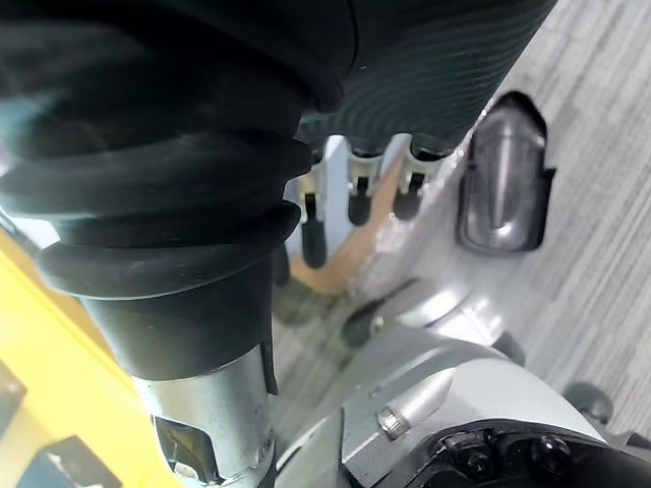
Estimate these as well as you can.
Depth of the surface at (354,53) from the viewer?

0.063 meters

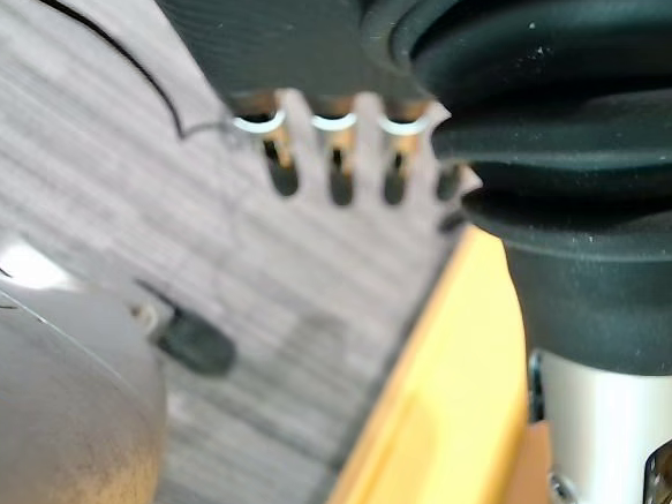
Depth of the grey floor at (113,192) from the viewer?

0.538 meters

